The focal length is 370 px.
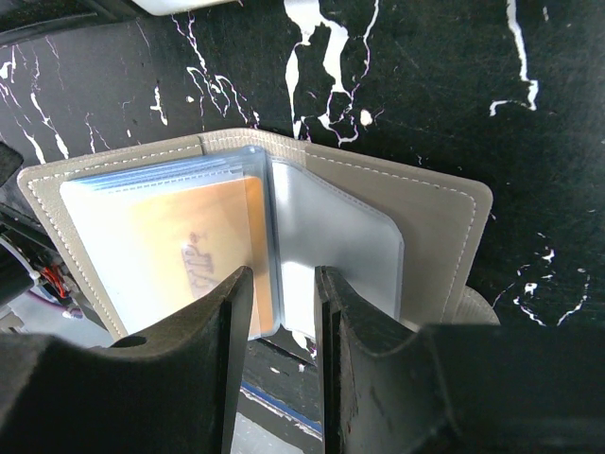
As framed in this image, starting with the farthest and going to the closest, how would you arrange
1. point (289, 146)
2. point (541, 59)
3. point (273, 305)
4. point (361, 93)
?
1. point (273, 305)
2. point (289, 146)
3. point (361, 93)
4. point (541, 59)

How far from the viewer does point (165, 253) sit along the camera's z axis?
14.5 cm

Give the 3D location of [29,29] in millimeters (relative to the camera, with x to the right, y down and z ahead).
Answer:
(-86, -63, 116)

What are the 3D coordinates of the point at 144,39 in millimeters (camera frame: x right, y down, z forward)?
(-59, -72, 138)

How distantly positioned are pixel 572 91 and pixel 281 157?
0.09 meters

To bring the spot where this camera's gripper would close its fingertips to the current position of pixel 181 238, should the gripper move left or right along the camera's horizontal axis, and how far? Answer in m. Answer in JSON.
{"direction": "left", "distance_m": 0.039}

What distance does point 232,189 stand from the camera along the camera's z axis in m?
0.14

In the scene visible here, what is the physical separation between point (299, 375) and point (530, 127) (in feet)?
0.62

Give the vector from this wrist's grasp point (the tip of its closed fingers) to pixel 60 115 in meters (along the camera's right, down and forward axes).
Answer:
(-0.122, -0.078, 0.048)

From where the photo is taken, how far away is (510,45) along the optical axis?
0.08 m

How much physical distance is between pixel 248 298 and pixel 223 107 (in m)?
0.07

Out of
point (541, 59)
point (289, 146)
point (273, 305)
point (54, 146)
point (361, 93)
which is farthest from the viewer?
point (54, 146)

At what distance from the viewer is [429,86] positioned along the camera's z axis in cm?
9.7

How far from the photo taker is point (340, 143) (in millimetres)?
120

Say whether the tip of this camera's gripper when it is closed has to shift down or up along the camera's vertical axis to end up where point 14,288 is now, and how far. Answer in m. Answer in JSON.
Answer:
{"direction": "down", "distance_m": 0.037}

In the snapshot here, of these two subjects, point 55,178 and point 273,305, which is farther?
point 273,305

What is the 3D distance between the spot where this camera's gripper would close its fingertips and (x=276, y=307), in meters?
0.04

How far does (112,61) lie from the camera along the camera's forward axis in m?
0.15

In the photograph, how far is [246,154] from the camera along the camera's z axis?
0.438 feet

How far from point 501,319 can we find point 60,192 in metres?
0.15

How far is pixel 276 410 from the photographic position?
10.57 inches

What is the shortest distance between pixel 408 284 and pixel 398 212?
3.0 cm

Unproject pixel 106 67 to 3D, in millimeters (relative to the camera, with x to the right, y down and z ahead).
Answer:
(-84, -70, 157)

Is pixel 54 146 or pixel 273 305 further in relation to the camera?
pixel 54 146

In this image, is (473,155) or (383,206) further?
(383,206)

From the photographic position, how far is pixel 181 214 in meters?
0.14
